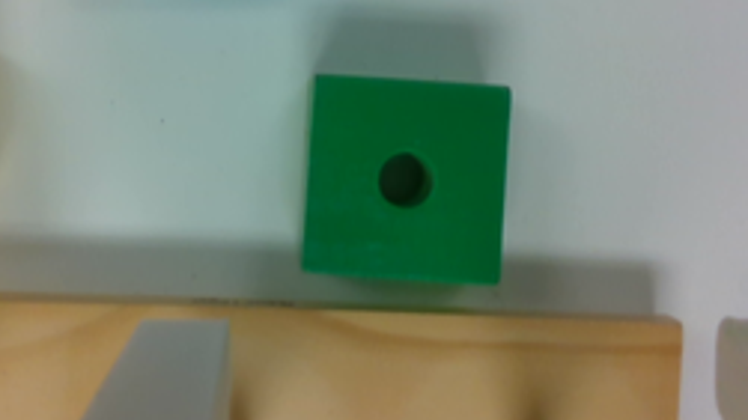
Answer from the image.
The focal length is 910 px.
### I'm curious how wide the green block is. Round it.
2 inches.

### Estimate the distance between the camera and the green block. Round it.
11 inches.

